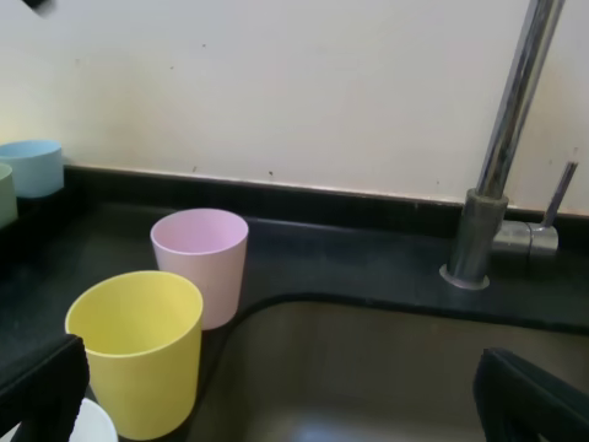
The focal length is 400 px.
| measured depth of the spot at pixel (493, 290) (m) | 0.40 |
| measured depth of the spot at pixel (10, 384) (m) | 0.07 |
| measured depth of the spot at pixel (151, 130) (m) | 0.52 |
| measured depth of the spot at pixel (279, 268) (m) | 0.42 |
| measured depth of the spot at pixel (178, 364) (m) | 0.22 |
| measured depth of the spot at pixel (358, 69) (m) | 0.46 |
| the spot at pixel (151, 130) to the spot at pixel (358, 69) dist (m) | 0.27 |
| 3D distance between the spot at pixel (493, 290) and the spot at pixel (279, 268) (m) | 0.21 |
